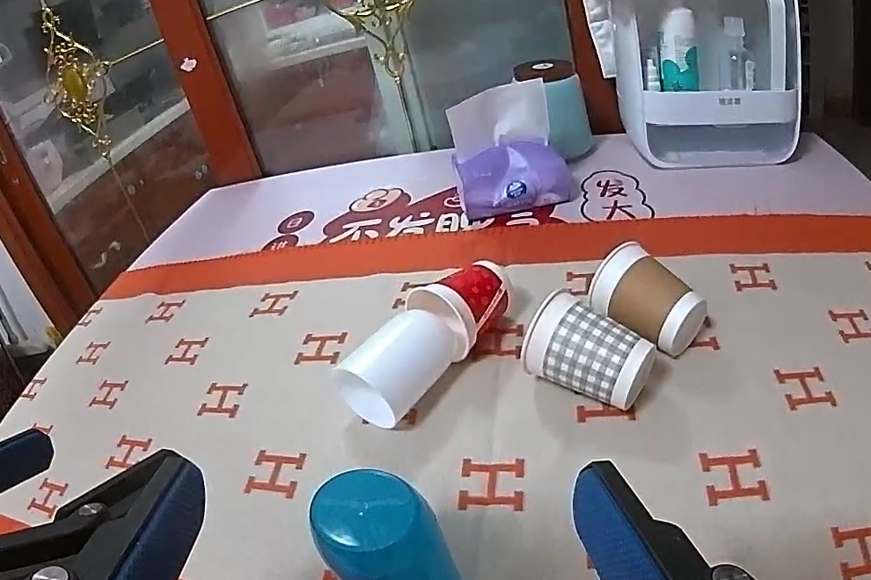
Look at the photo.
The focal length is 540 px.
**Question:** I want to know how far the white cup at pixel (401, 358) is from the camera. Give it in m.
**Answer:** 0.428 meters.

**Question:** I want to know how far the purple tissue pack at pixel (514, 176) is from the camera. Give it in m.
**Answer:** 0.637 meters.

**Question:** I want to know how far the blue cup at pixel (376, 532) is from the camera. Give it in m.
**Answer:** 0.253 meters.

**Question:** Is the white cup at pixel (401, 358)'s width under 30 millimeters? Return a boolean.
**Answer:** False

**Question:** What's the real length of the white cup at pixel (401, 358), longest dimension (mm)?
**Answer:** 106 millimeters.

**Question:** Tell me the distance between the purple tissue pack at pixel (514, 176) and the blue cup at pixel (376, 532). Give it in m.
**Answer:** 0.507 meters.

